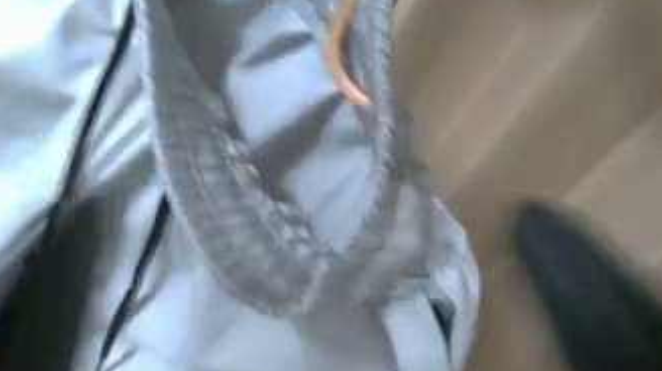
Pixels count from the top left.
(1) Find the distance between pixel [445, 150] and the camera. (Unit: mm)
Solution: 834 mm
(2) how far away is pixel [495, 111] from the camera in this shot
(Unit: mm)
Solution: 763 mm
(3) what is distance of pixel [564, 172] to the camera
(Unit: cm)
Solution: 71.6 cm
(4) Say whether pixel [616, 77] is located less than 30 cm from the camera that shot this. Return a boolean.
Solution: False
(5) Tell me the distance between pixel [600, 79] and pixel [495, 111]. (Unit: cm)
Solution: 12.8 cm
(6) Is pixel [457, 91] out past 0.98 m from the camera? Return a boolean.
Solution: False
